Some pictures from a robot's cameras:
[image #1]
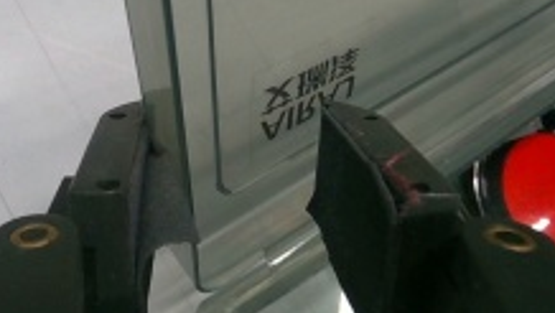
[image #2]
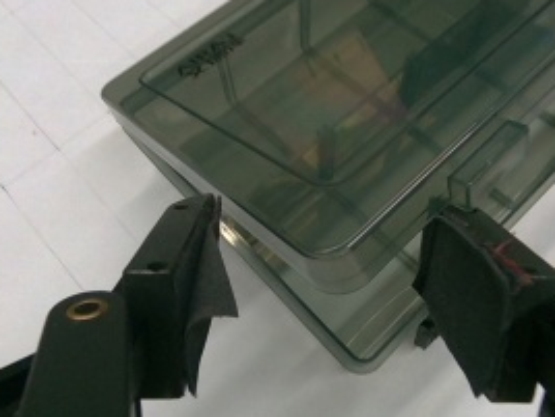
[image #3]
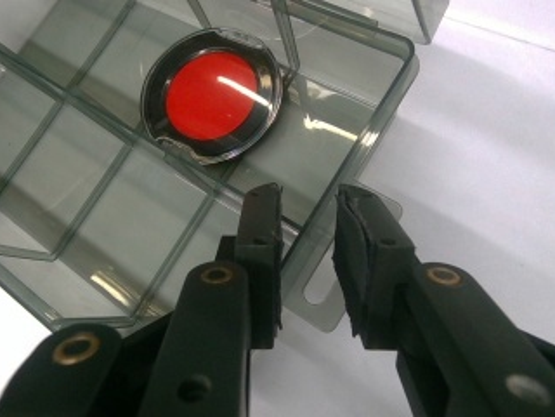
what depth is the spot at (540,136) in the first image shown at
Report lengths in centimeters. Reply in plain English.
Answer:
The spot at (540,136) in the first image shown sits 20.1 cm from the camera.
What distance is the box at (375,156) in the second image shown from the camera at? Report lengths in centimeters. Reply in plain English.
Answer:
The depth of the box at (375,156) in the second image shown is 20.1 cm.
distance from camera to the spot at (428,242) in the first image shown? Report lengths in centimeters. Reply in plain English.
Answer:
Looking through the camera, the spot at (428,242) in the first image shown is about 7.6 cm away.
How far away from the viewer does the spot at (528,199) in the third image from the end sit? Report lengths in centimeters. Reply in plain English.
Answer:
The photo places the spot at (528,199) in the third image from the end at a depth of 19.4 cm.
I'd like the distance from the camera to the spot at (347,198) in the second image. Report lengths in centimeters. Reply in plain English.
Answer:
The range from the camera to the spot at (347,198) in the second image is 19.3 cm.
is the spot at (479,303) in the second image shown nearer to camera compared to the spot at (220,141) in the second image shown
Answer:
Yes
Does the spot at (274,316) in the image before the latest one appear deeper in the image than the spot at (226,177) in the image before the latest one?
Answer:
No
